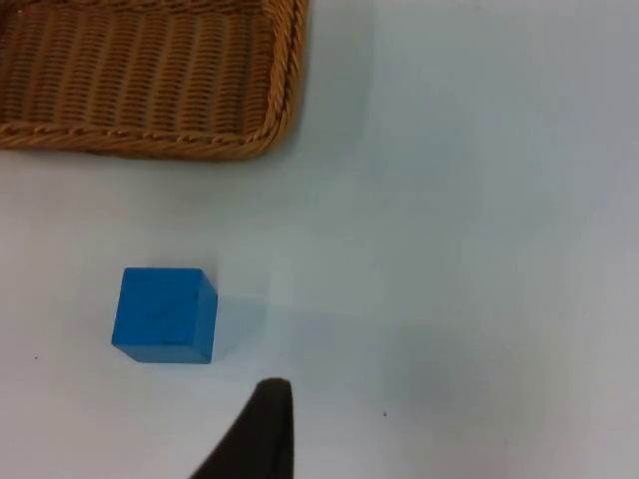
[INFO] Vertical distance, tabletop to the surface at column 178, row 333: 5.0 cm
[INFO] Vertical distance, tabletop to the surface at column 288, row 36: 6.0 cm
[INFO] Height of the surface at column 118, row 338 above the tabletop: 5.0 cm
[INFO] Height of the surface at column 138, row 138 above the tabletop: 6.0 cm
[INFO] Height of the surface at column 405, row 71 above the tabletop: 0.0 cm
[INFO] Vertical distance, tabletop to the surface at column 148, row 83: 1.5 cm
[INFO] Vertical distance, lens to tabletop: 39.2 cm
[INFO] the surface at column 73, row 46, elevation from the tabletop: 1.7 cm
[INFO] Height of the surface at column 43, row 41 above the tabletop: 1.6 cm
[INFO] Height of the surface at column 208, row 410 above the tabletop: 0.0 cm
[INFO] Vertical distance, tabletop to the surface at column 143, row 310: 5.1 cm
